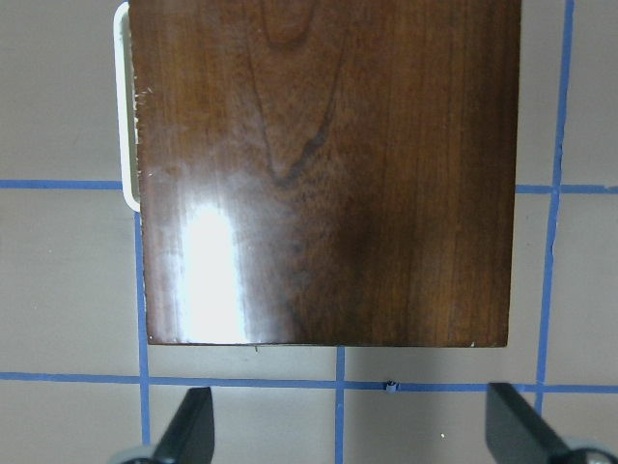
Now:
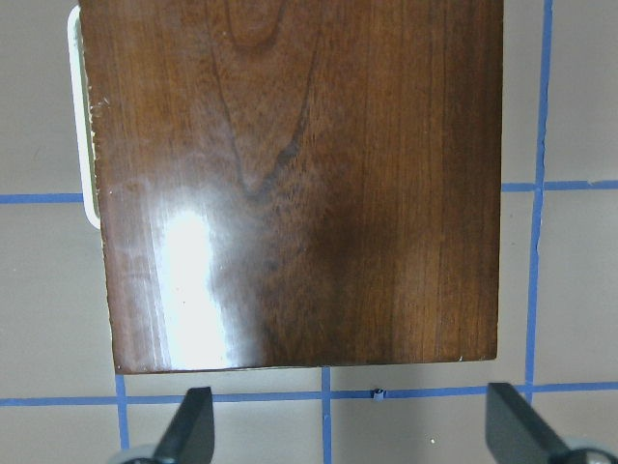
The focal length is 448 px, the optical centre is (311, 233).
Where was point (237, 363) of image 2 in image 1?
[260, 339]
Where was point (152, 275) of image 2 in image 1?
[185, 253]
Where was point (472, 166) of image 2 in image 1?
[488, 160]
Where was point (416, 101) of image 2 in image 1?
[437, 97]
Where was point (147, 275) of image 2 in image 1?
[180, 252]
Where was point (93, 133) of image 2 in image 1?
[136, 120]
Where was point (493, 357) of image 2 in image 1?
[504, 344]
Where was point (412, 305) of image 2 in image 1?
[427, 291]
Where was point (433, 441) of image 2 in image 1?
[443, 435]
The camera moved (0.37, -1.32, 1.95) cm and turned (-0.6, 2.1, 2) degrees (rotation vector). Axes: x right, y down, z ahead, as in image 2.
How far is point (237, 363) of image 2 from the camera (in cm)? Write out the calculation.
Same point in image 1: (260, 339)
Lens distortion: small
Without the rotation = (260, 339) rotated by (0.6, -2.1, -2) degrees = (247, 337)
Shift in y = 337 - 363 = -26 px
Pixels from centre = 337 - 233 = 104 px
Depth = (focal length × move down - pixels from centre × move ahead) / shift = (448 × (-1.32) - 104 × 1.95) / (-26) = (-591.36 - 202.8) / (-26) = -794.16 / (-26) = 30.5 cm
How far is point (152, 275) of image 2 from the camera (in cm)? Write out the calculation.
Same point in image 1: (185, 253)
Lens distortion: small
Without the rotation = (185, 253) rotated by (0.6, -2.1, -2) degrees = (168, 253)
Shift in y = 253 - 275 = -22 px
Pixels from centre = 253 - 233 = 20 px
Depth = (focal length × move down - pixels from centre × move ahead) / shift = (448 × (-1.32) - 20 × 1.95) / (-22) = (-591.36 - 39) / (-22) = -630.36 / (-22) = 28.7 cm
